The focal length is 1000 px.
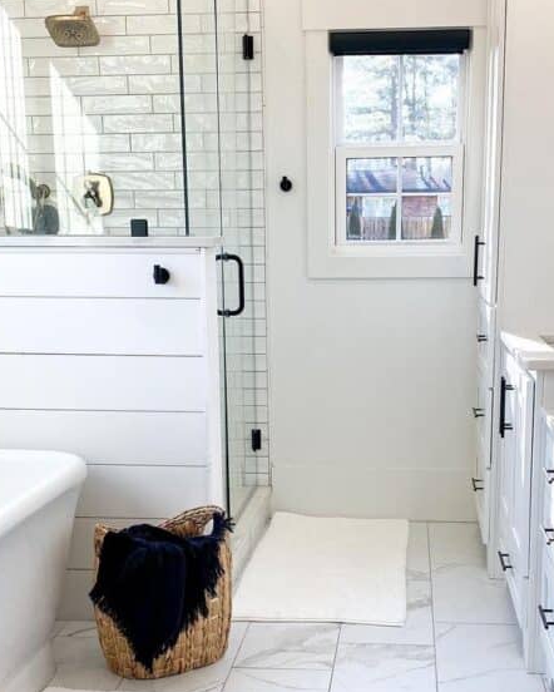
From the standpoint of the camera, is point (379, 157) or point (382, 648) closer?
point (382, 648)

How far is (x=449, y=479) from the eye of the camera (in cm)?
432

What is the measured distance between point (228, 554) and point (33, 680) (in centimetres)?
66

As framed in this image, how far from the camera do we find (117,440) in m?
3.27

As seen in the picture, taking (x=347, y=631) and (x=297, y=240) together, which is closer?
(x=347, y=631)

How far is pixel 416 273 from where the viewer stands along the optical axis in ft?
13.8

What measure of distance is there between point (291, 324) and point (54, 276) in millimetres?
1345

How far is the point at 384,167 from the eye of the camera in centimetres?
426

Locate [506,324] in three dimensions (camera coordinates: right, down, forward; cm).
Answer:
(78, -7, 339)

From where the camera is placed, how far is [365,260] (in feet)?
13.8

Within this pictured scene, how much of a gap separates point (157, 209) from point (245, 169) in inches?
41.7

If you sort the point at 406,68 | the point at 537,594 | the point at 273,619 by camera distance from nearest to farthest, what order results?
the point at 537,594 < the point at 273,619 < the point at 406,68

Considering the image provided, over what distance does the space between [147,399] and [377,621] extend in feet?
3.50

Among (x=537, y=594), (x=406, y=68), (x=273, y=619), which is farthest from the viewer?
(x=406, y=68)

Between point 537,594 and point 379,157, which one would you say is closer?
point 537,594

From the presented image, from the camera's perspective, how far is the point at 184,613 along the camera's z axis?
289 cm

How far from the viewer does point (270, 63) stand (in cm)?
419

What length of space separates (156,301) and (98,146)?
0.53m

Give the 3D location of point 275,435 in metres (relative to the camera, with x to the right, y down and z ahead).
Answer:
(-0.01, 0.40, 4.40)

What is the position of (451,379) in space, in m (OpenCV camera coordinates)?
(0.75, 0.14, 4.26)

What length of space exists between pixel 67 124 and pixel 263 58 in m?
1.21

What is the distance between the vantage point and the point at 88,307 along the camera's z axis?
322cm

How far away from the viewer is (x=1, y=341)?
327cm
